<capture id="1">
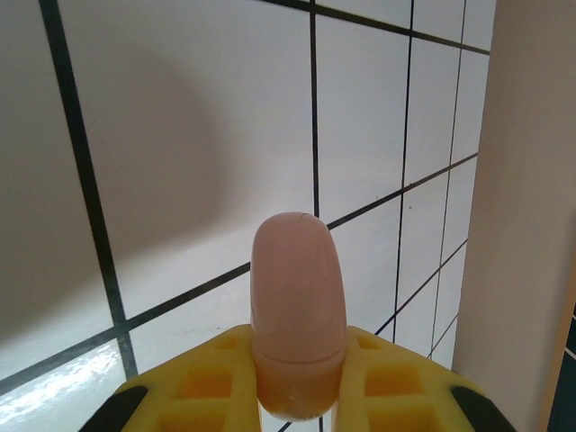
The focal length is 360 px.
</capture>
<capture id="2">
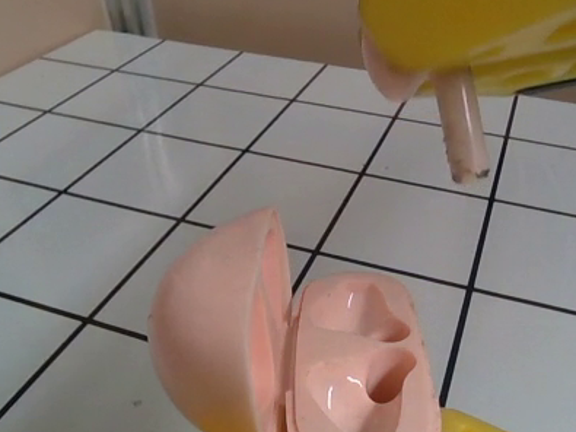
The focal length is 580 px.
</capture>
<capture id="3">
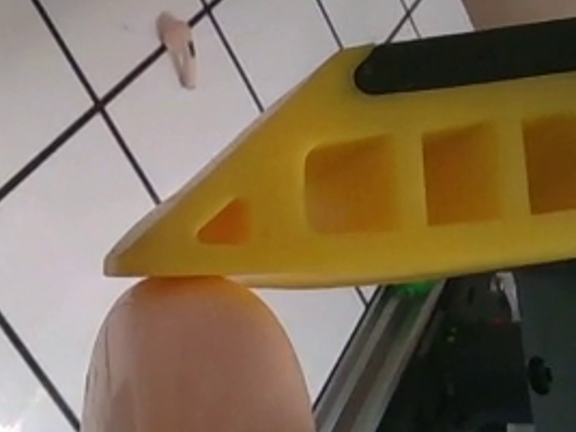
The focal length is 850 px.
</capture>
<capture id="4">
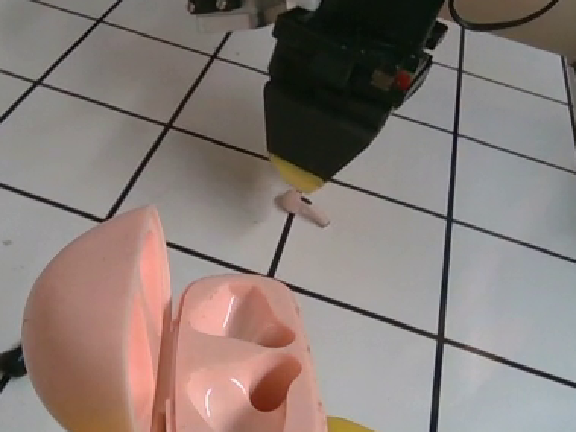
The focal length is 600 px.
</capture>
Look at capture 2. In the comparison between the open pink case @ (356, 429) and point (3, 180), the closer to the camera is the open pink case @ (356, 429).
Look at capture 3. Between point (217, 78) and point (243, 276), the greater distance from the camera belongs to point (217, 78).
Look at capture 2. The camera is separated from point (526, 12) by 7.1cm.
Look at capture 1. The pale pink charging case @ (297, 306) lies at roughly 7.0cm from the camera.
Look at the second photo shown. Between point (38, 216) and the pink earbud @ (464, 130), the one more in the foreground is the pink earbud @ (464, 130).
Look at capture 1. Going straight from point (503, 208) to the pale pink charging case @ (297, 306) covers 45.8cm.
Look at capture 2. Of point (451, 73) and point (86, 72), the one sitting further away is point (86, 72).
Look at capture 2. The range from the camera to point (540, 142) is 47.8cm.
